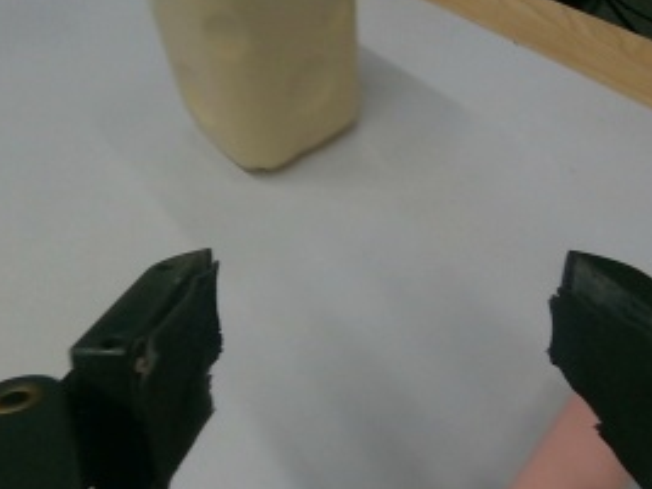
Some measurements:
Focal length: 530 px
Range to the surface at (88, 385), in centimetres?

Somewhere near 6.7cm.

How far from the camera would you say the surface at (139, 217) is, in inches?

Its depth is about 10.9in.

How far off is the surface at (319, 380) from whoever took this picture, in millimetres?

It's 211mm away.

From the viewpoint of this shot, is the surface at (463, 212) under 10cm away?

no

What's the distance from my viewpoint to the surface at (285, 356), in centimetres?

The camera is 21.9cm from the surface at (285, 356).

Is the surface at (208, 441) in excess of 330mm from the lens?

no

